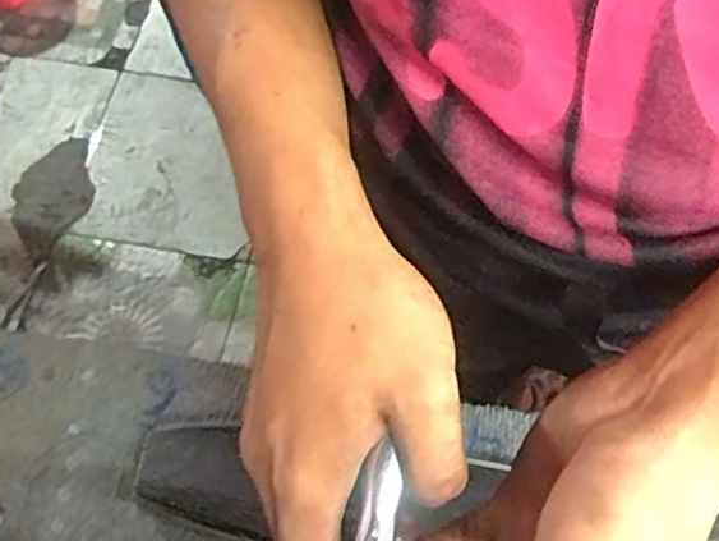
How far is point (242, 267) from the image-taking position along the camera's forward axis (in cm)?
149.4

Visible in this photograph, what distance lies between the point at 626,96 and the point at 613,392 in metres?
0.106

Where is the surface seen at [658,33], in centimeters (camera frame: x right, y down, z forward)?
(9.5, -7.5, 22.5)

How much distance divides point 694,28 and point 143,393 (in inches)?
14.87

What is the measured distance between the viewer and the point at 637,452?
24.3 cm

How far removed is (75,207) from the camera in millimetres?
1583

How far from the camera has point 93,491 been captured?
1.508 ft

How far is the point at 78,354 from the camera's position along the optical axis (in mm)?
495

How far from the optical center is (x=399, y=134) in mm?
337

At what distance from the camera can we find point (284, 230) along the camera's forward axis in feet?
0.946

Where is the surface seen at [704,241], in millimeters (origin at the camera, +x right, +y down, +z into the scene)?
(141, -12, 294)

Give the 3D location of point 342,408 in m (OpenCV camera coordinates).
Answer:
(-0.004, 0.048, 0.269)

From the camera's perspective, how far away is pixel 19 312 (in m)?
1.502

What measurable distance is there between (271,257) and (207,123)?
1432mm

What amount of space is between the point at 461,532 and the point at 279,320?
13.4 cm

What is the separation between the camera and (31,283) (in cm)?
153.4
